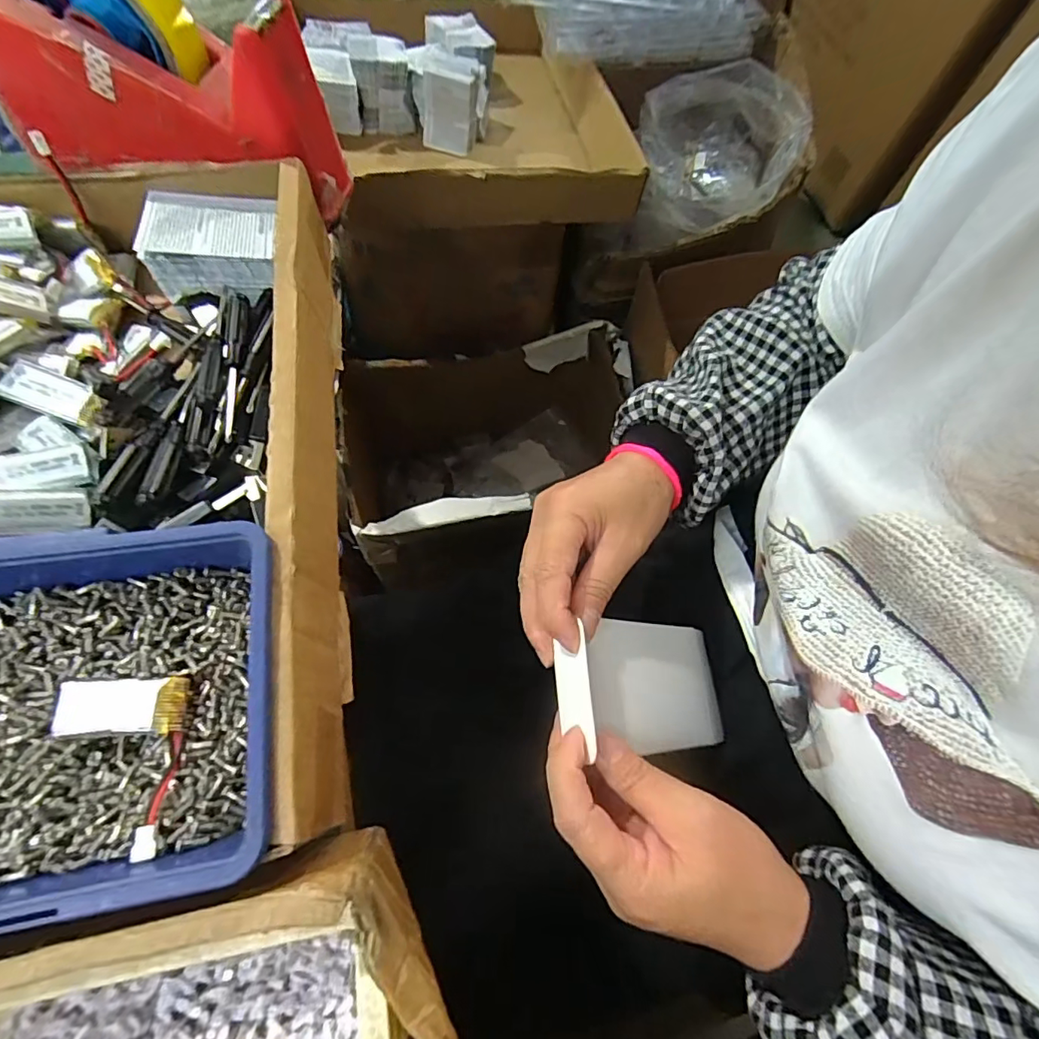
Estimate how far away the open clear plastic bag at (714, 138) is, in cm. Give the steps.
Edge pixels: (719, 65), (719, 229)
Physical size ≈ 21.2 cm
Size in pixels = 229 - 65 = 164 px
Focal length ≈ 520 px
Distance from the camera = focal length × physical size / size in pixels = 520 × 21.2 / 164 = 67.2 cm
